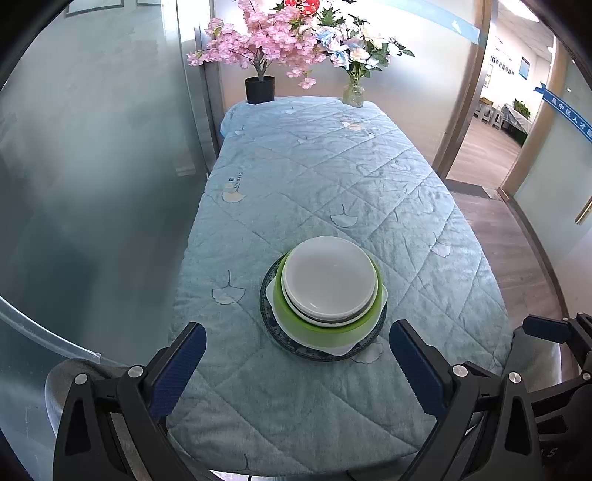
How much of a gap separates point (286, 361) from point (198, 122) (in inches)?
40.46

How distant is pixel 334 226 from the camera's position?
402 millimetres

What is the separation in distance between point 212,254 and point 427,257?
1.252 feet

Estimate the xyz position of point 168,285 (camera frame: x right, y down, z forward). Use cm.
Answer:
(-59.0, 13.5, 93.0)

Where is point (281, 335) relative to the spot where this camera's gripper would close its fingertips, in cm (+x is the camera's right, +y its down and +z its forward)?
(-1.9, 6.5, 14.6)

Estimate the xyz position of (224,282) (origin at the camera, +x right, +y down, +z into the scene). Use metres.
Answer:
(-0.110, 0.040, 0.334)

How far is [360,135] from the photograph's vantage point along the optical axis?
616 mm

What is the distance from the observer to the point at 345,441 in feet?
0.688

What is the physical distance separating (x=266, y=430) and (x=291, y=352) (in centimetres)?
11.1

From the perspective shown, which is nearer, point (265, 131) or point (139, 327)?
point (265, 131)

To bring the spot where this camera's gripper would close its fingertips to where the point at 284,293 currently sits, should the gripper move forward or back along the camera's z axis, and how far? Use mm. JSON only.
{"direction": "forward", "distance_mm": 110}

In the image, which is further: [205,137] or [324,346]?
[205,137]

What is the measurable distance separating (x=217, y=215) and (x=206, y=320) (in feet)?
0.674

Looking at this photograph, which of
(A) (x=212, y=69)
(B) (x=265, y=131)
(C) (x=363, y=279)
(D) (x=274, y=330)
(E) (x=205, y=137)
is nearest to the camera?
(C) (x=363, y=279)

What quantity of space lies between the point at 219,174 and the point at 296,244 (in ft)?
0.894

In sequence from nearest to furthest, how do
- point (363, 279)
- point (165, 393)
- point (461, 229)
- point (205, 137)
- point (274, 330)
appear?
point (165, 393) → point (363, 279) → point (274, 330) → point (461, 229) → point (205, 137)

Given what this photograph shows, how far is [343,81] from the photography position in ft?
2.654

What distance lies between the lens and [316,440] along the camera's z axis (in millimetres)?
212

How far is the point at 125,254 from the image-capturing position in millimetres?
672

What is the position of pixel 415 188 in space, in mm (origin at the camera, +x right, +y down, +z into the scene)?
(289, -165, 482)

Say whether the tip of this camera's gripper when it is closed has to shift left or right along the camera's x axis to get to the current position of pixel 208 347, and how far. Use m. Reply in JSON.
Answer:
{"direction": "left", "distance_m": 0.118}

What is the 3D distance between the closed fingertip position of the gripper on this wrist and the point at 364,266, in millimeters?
145

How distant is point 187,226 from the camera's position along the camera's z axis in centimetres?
107.6

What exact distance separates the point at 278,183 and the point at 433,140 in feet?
4.076

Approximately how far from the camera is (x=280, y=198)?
1.444ft

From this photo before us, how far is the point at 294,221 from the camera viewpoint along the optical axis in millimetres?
407

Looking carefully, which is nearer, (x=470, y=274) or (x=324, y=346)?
(x=324, y=346)
